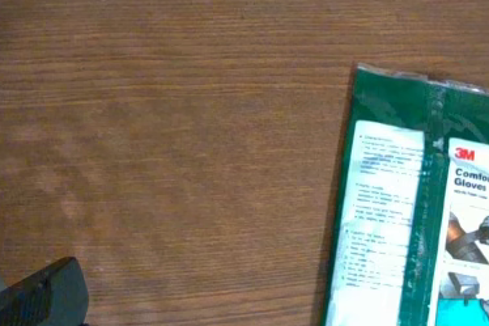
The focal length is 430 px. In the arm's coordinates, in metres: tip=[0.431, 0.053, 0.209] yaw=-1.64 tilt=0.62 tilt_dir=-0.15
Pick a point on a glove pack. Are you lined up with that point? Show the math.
Glove pack: pixel (428, 235)
Where the gripper would land, going straight down: (278, 224)
Gap right in the image: about 0.107 m
Gap up in the image: about -0.007 m
Image right, in the arm's axes = (cos(yaw), sin(yaw)) = (cos(-1.64), sin(-1.64)) = (-0.069, -0.998)
Image up, in the arm's axes = (-sin(yaw), cos(yaw)) = (0.998, -0.069)
Move = gap right * image right + gap up * image up = 0.107 * (-0.069, -0.998) + (-0.007) * (0.998, -0.069) = (-0.014, -0.106) m
New position = tip + move = (0.431, 0.053) + (-0.014, -0.106) = (0.417, -0.053) m
Length of the move = sqrt((-0.014)^2 + (-0.106)^2) = 0.107 m
Lined up (within 0.02 m)? 0.107 >= 0.02, so no
